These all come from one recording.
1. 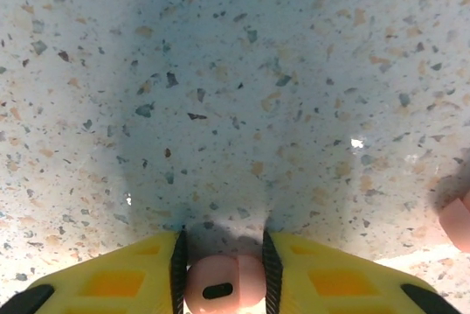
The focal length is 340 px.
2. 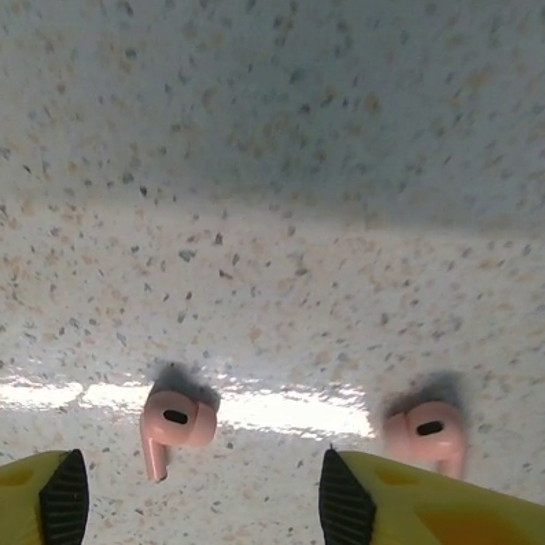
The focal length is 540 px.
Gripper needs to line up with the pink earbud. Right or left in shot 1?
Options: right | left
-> right
